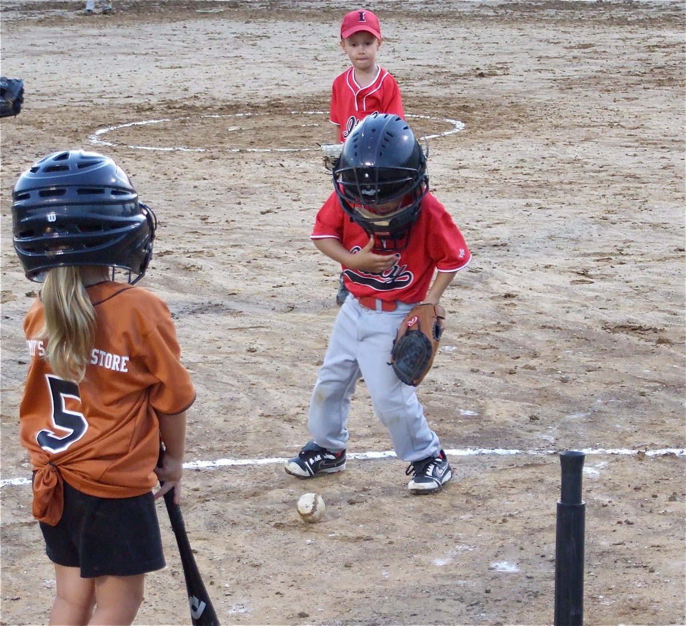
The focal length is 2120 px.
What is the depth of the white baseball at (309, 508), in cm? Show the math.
Edge pixels: (311, 492), (311, 523)
Physical span ≈ 12.9 cm
Span in the image = 523 - 492 = 31 px
Depth = focal length * physical span / span in the image = 2120 * 12.9 / 31 = 882.2 cm
